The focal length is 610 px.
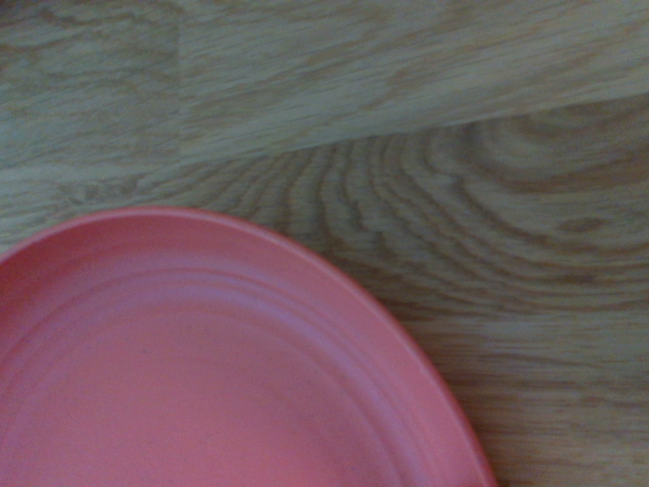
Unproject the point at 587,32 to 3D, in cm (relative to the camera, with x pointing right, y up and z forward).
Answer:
(6.5, 5.1, 15.3)

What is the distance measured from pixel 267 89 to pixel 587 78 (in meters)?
0.087

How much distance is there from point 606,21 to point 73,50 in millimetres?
167

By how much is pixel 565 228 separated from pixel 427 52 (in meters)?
0.060

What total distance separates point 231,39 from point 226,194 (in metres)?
0.048

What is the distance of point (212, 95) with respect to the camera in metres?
0.189

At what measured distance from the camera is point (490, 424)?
0.494 feet

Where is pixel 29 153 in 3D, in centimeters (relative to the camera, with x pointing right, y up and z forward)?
(-10.2, 2.9, 21.3)

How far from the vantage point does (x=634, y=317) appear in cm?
14.2

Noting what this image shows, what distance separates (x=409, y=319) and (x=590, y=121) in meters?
0.066

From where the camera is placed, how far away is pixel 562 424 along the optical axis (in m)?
0.145

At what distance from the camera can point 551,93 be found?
0.155 meters

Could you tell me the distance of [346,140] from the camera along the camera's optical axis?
0.565 ft

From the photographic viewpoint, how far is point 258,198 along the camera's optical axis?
18.0cm

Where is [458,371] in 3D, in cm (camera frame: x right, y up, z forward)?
(3.3, -3.4, 15.4)

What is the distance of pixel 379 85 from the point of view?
171 millimetres

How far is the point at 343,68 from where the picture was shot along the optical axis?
17.5 centimetres

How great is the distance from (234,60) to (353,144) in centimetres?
4.8
